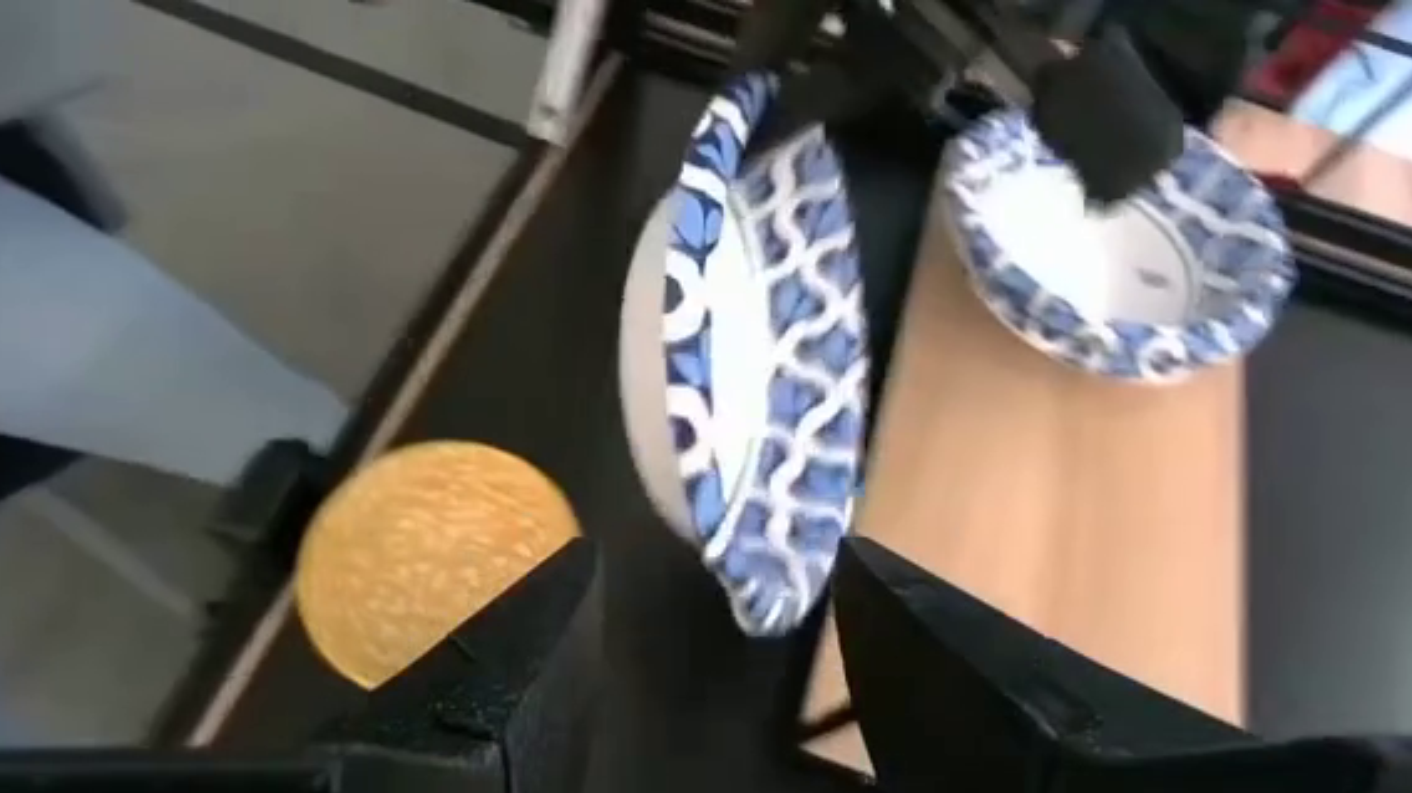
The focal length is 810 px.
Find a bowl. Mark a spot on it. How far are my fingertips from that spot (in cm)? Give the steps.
Where the fingertips would meet: at (739, 585), depth ≈ 10.9 cm
Bowl: at (1144, 284), depth ≈ 47.4 cm
Ahead = object depth - fingertip depth = 47.4 - 10.9 = 36.5 cm
Right of the fingertips ≈ 27.5 cm
Down from the fingertips ≈ -11.4 cm
Total distance = sqrt(ahead^2 + right^2 + down^2) = sqrt(36.5^2 + 27.5^2 + (-11.4)^2) = 47.1 cm
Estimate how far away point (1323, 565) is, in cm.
48.2
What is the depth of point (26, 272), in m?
0.657
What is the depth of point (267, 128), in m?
1.527
